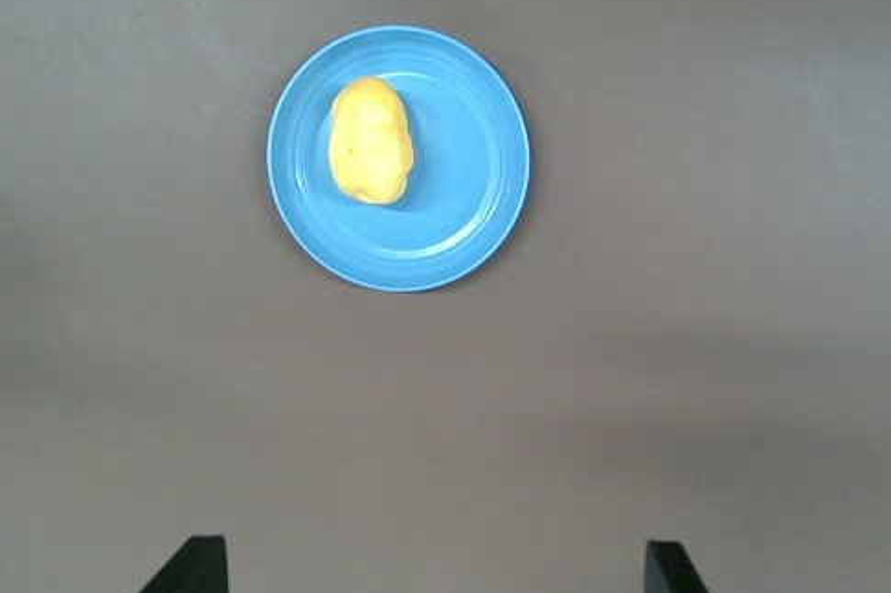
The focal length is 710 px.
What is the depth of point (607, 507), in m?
0.624
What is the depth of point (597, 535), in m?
0.628
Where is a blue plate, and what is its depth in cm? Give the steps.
Location: (421, 241)
Edge pixels: (398, 26), (398, 290)
Span in pixels = 290 - 26 = 264 px
True span ≈ 20.2 cm
Depth = focal length * true span / span in pixels = 710 * 20.2 / 264 = 54.3 cm
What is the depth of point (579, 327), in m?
0.592
